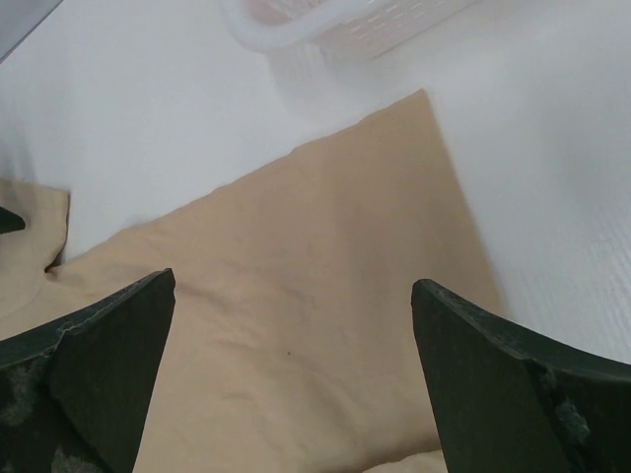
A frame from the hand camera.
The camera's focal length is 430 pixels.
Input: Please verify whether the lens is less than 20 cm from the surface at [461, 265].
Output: No.
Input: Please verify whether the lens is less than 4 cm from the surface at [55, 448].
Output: No.
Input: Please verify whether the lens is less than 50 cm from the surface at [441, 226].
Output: Yes.
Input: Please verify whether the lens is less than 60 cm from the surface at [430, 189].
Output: Yes.
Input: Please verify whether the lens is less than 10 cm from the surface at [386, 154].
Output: No.
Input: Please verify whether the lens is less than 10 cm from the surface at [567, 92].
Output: No.
